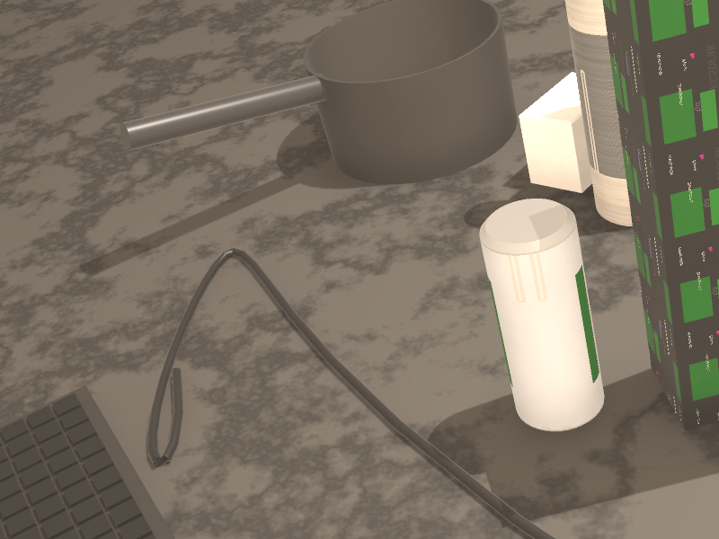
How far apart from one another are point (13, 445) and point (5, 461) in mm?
13

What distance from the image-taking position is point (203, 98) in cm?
126.3

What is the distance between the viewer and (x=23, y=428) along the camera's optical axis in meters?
0.821

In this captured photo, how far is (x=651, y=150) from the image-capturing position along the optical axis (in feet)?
1.978

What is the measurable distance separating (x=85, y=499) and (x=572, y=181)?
1.417 feet

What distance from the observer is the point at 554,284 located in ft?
2.173

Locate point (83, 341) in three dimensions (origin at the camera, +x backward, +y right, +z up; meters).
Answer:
(-0.927, -0.209, -0.055)

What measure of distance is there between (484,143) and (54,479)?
1.466 feet

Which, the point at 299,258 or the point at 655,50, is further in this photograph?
the point at 299,258

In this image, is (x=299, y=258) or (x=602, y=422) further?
(x=299, y=258)

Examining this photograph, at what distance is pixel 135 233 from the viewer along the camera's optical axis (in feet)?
3.453

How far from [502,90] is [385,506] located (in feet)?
1.418

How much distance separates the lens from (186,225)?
104.2 centimetres

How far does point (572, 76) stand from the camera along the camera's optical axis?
96.6cm

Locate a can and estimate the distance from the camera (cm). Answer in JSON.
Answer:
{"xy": [543, 313], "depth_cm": 67.1}

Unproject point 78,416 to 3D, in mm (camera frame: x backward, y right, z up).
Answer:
(-818, -187, -98)

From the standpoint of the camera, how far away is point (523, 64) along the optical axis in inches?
45.40
